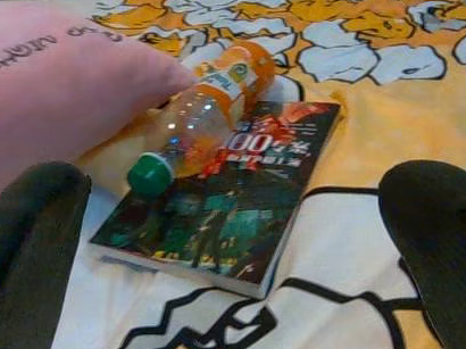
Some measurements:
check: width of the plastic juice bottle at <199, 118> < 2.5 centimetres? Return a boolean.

false

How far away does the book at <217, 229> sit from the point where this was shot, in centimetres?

about 31.2 centimetres

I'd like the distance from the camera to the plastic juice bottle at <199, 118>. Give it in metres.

about 0.368 metres

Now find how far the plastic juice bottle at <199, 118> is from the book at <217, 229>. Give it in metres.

about 0.096 metres

